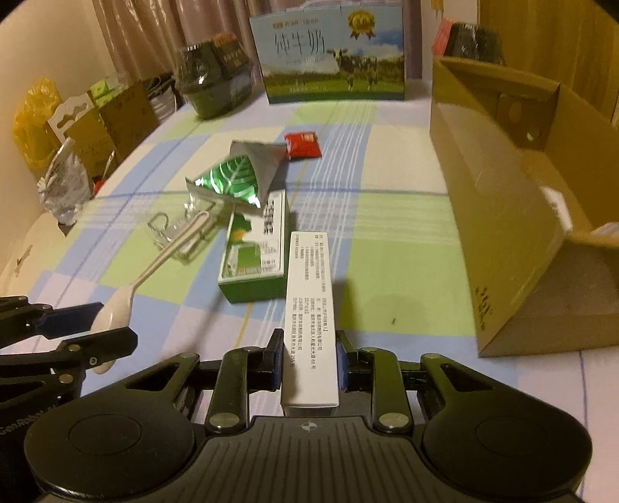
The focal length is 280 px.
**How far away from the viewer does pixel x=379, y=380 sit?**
7.6 centimeters

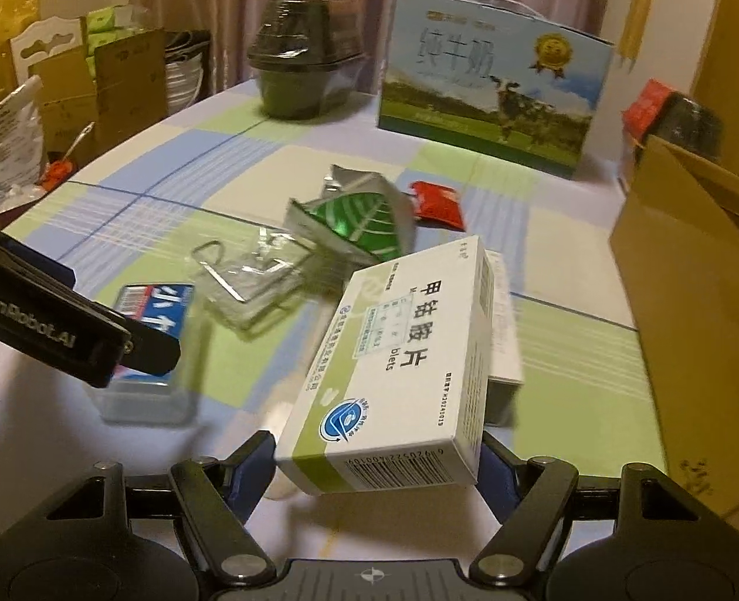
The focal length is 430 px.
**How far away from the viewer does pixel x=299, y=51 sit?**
48.5 centimeters

